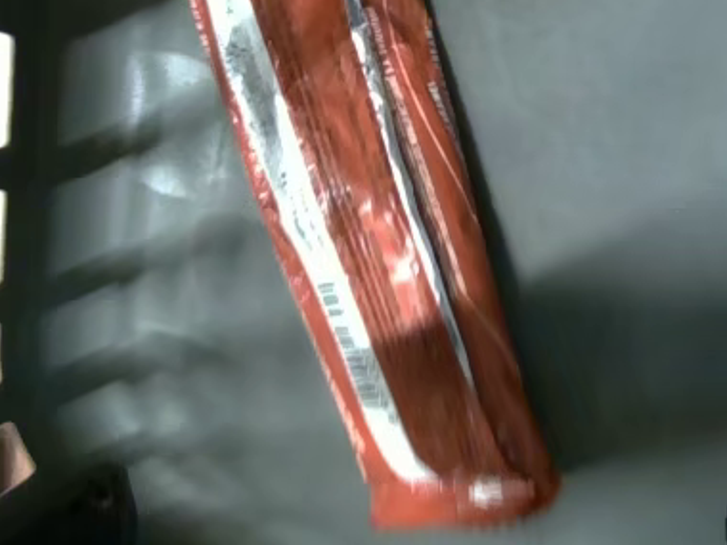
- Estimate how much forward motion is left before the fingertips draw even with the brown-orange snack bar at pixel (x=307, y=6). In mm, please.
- That'd be 57 mm.
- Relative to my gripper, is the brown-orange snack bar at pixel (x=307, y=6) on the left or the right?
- The brown-orange snack bar at pixel (x=307, y=6)? left.
